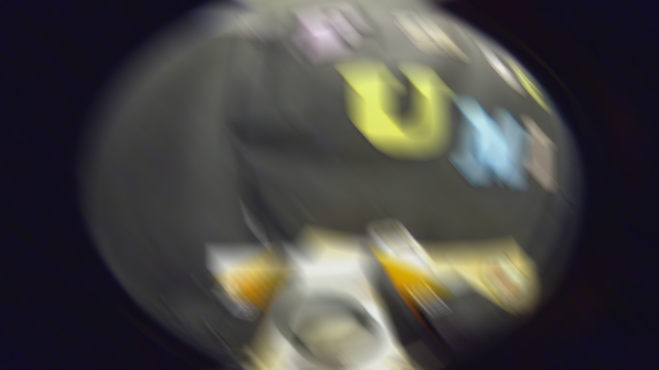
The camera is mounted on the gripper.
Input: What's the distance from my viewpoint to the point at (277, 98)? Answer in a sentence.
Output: I'd estimate 0.52m.
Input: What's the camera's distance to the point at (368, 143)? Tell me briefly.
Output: About 0.51m.
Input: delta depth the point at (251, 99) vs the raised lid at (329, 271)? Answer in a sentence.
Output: It's 0.39m deeper.
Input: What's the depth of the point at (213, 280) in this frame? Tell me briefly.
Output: Roughly 0.52m.
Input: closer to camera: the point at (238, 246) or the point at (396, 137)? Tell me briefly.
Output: Going with the point at (396, 137).
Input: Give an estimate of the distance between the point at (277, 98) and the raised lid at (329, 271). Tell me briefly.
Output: Roughly 0.64m in a straight line.
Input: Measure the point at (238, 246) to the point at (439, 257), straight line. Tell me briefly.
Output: About 0.94m apart.
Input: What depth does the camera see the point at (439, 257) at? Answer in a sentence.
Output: I'd estimate 0.51m.
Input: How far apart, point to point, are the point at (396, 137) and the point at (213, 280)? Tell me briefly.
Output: Around 1.05m.
